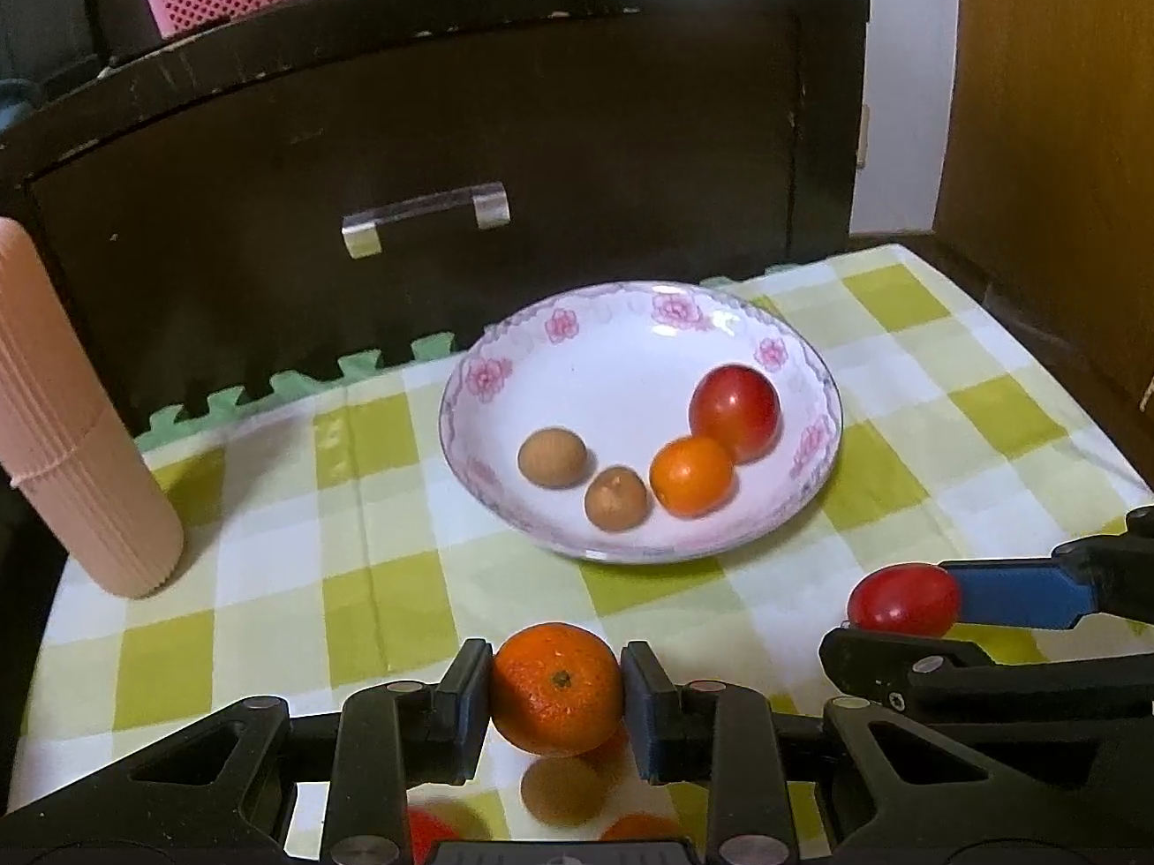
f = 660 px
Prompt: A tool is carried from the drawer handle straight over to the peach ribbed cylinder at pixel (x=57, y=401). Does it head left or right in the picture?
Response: left

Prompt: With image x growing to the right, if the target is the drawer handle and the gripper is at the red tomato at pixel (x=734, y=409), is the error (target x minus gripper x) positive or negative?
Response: negative

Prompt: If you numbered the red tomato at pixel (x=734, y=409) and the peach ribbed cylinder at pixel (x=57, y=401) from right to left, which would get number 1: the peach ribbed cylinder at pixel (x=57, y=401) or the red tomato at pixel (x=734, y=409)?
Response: the red tomato

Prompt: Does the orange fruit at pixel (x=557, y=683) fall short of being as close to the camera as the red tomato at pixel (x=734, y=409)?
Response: no

